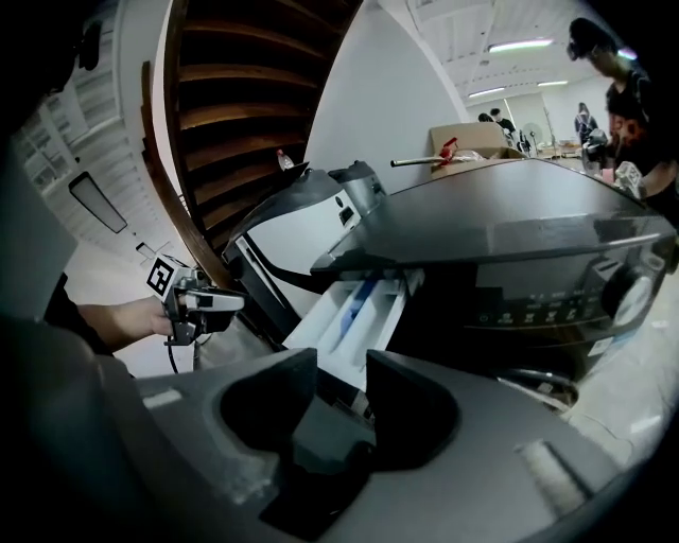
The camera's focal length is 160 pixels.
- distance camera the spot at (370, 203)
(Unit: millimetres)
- It's 1121 mm away.
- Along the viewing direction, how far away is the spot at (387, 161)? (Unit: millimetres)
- The depth is 1307 mm.
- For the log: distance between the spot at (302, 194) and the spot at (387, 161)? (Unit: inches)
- 48.8 in
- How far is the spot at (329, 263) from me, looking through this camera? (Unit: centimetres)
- Depth: 30.3 cm.
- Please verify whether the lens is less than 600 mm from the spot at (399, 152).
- No
